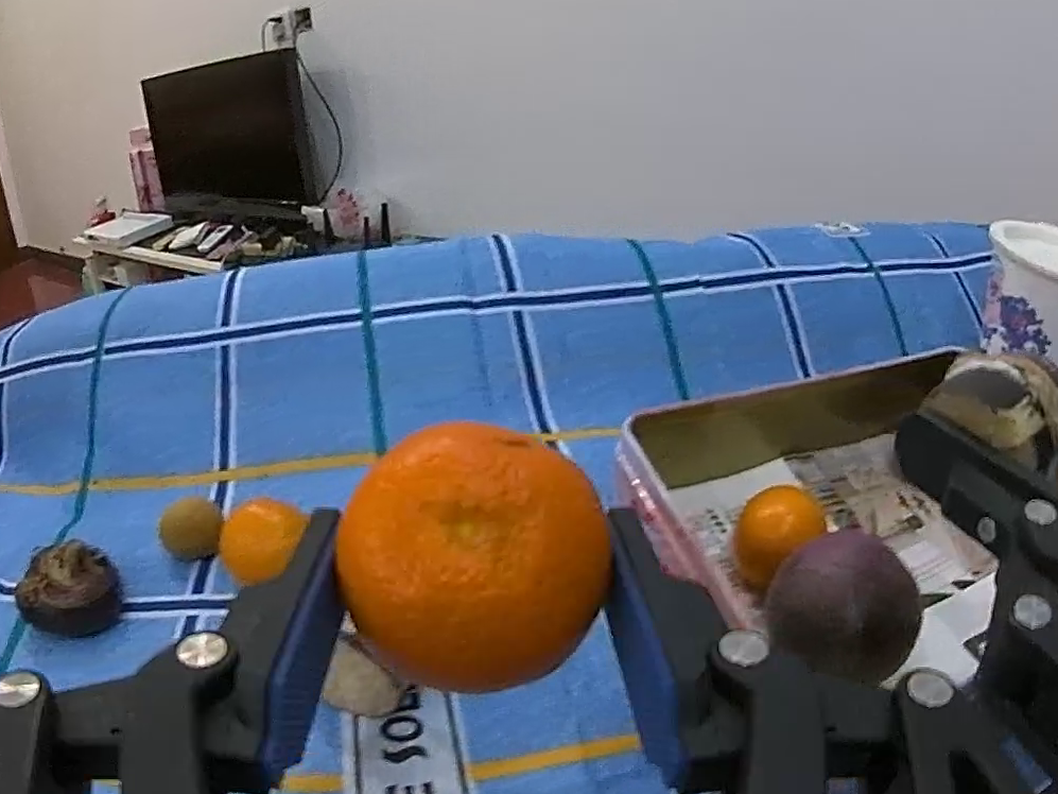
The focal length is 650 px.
the big orange at 470,538_width: 4.3 cm
camera range to the blue checked cloth at 187,414: 31.2 cm
the dark fruit at 842,606 distance from the blue checked cloth at 187,414: 30.1 cm
